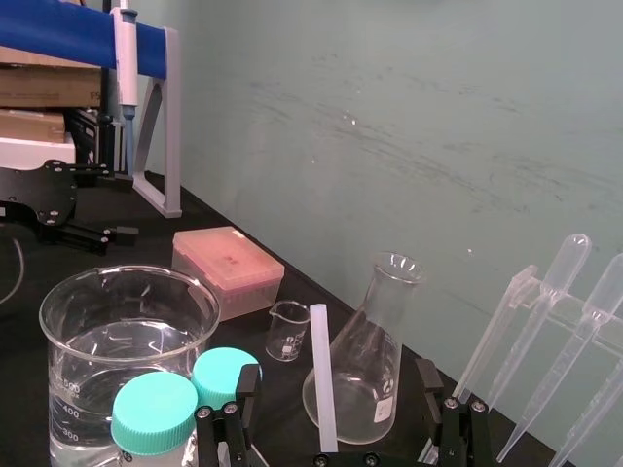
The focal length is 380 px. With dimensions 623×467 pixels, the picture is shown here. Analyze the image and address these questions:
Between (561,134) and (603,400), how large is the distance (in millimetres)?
463

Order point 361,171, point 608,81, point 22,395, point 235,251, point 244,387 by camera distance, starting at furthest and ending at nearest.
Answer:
point 361,171, point 608,81, point 235,251, point 22,395, point 244,387

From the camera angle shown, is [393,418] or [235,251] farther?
[235,251]

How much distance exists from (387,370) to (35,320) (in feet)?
1.071

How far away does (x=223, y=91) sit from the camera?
108.4cm

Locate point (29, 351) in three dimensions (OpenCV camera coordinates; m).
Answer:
(-0.244, 0.096, 0.325)

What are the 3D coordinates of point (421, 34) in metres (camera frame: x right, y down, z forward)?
(0.186, -0.362, 0.670)

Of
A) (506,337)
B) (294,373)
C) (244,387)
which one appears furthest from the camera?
(506,337)

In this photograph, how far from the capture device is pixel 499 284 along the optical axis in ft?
2.076

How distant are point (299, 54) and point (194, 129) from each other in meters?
0.495

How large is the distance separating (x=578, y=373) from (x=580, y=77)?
0.422m

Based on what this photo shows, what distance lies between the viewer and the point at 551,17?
1.765 feet

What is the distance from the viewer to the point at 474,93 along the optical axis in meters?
0.621

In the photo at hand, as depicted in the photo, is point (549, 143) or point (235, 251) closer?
point (235, 251)

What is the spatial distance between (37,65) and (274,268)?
4.995ft

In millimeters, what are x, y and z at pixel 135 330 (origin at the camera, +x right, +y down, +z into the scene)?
(-122, 62, 259)

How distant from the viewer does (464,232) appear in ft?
2.176

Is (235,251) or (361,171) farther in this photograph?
(361,171)

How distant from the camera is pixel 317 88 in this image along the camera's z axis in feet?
2.770

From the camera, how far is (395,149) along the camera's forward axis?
2.409 ft

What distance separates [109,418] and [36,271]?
12.22 inches

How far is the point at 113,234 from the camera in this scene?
34.0 centimetres

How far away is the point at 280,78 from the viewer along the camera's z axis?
0.920m
